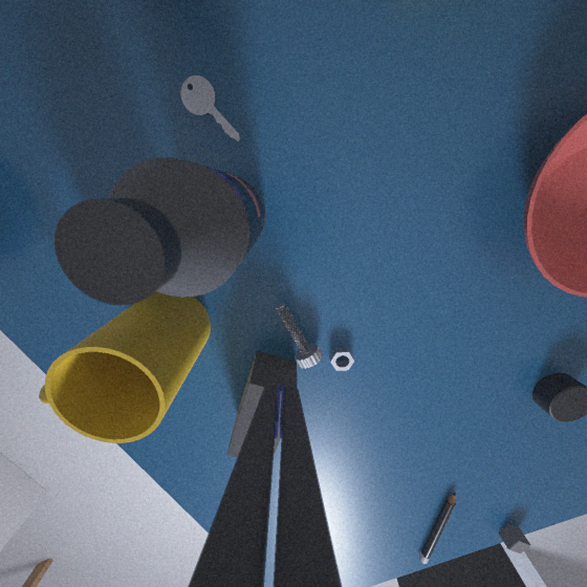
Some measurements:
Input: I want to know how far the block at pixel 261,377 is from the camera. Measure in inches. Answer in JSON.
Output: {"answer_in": 9.2}
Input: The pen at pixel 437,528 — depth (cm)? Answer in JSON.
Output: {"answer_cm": 34.3}
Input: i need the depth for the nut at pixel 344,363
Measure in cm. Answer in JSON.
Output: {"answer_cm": 27.0}
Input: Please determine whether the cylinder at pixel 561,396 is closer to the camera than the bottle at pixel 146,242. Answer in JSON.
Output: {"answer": false}
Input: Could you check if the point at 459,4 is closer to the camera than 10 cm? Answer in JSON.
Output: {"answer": false}
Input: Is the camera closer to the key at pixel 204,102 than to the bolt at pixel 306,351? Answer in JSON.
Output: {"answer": true}
